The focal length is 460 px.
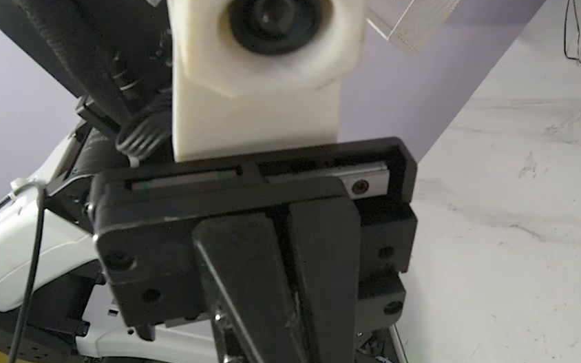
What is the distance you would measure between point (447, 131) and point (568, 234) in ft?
0.901

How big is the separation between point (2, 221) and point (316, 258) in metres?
0.288

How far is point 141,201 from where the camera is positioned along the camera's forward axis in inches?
5.48

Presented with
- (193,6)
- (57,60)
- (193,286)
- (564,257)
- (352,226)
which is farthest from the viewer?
(564,257)

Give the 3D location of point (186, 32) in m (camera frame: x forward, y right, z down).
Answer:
(0.091, -0.018, -0.024)

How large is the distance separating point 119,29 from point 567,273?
396 millimetres

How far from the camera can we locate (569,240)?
1.325 feet

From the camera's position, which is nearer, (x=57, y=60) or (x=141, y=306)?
(x=141, y=306)

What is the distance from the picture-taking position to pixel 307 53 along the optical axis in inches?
3.94

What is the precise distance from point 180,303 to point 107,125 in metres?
0.097

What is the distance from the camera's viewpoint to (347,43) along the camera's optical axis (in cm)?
9.7

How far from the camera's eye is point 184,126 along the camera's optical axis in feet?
0.464

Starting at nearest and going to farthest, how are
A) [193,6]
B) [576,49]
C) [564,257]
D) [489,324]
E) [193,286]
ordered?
[193,6]
[193,286]
[564,257]
[489,324]
[576,49]

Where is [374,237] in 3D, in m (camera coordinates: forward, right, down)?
(0.165, 0.031, 0.020)

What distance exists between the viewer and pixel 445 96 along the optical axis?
693 mm

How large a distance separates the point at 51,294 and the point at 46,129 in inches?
12.71

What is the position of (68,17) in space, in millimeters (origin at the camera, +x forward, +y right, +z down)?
(180, -75, -51)

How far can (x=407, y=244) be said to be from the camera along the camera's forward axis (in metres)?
0.168

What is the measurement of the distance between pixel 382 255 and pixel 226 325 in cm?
6.3

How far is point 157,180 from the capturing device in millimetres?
147

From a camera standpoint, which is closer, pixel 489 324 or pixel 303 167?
pixel 303 167

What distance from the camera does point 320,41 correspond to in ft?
0.323

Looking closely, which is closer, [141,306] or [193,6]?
[193,6]
